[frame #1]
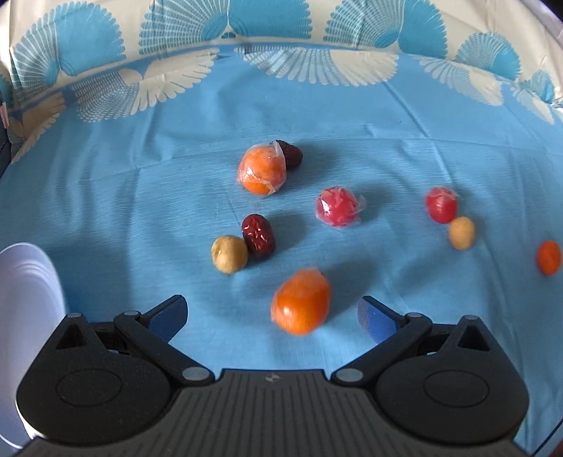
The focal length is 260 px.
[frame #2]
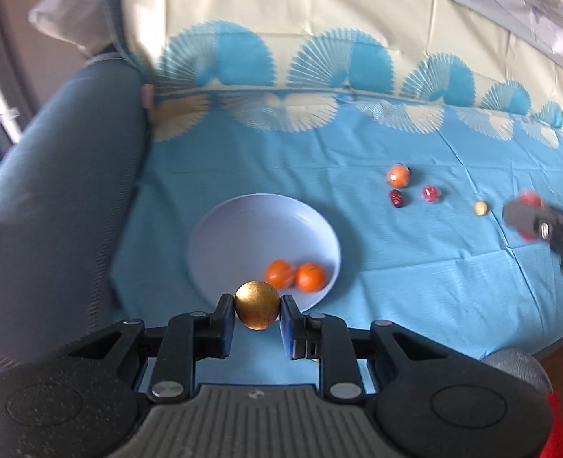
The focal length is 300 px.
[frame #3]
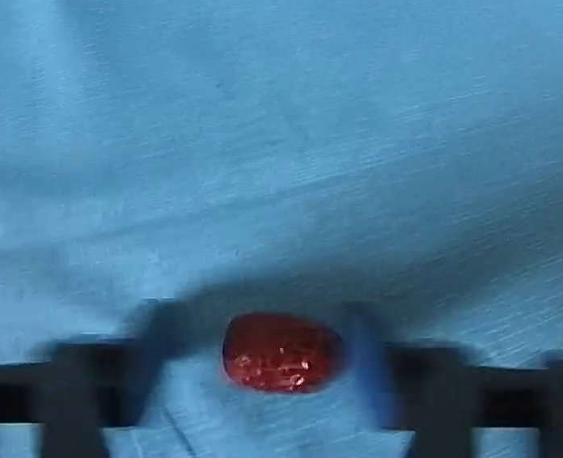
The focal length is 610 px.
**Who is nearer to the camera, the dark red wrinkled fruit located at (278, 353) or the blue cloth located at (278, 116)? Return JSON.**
{"answer": "dark red wrinkled fruit"}

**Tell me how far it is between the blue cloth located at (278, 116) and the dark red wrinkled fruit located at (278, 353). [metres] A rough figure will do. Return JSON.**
{"answer_m": 0.09}

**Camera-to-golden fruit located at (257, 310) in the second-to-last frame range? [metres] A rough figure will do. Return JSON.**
{"answer_m": 0.13}

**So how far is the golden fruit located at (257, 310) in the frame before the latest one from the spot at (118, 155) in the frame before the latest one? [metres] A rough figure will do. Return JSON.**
{"answer_m": 0.42}

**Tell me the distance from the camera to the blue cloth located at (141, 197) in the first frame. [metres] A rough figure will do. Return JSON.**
{"answer_m": 0.22}

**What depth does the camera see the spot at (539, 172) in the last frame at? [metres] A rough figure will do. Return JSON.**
{"answer_m": 0.20}

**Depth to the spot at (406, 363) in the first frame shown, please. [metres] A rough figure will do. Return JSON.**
{"answer_m": 0.06}

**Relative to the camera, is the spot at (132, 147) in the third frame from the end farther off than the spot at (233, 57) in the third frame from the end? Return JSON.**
{"answer": false}

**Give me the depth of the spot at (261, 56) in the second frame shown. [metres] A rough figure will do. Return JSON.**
{"answer_m": 0.58}

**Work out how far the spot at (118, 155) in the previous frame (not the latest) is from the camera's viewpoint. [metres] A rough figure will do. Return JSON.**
{"answer_m": 0.43}

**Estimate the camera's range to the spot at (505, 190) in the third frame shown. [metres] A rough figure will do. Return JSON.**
{"answer_m": 0.19}

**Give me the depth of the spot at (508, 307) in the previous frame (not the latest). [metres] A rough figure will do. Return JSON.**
{"answer_m": 0.36}

